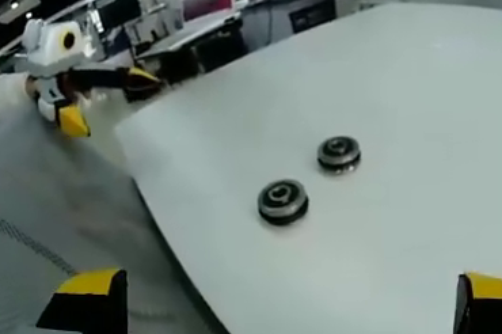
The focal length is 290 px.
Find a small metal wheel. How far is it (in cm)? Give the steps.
Position in the image: (284, 202)
Edge pixels: (260, 210), (306, 194)
Apparent span = sqrt((306 - 260)^2 + (210 - 194)^2) = 49 px
True span ≈ 4.1 cm
Distance = focal length * true span / apparent span = 290 * 4.1 / 49 = 24.3 cm
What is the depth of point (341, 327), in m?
0.15
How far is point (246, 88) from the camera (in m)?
0.55
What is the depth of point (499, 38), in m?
0.51
